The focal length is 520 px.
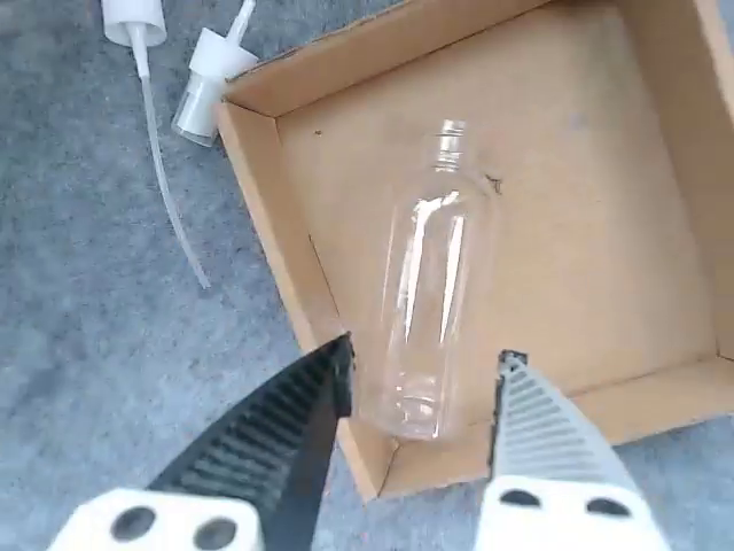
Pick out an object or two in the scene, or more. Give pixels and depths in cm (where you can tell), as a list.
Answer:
- clear bottle (436, 288)
- cardboard box (258, 195): 17.3 cm

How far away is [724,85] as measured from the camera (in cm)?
15.9

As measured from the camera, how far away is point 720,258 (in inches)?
7.50

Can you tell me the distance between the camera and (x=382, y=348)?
215 mm

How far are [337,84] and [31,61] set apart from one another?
0.14m

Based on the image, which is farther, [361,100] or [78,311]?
[78,311]

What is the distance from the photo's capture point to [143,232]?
0.22 meters

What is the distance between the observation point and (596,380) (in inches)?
8.07

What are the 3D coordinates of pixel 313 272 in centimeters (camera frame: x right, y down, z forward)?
(-2.1, -0.1, 20.3)

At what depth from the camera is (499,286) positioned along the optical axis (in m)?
0.20

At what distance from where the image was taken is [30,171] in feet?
0.74

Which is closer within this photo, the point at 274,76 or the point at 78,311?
the point at 274,76

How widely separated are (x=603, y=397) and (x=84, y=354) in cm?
22.2

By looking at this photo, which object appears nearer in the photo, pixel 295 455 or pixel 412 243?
pixel 295 455

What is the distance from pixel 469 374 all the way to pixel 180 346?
12.5 cm

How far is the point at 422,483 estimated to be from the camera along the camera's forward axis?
187 millimetres

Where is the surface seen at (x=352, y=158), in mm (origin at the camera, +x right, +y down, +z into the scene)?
(-5, -46, 206)
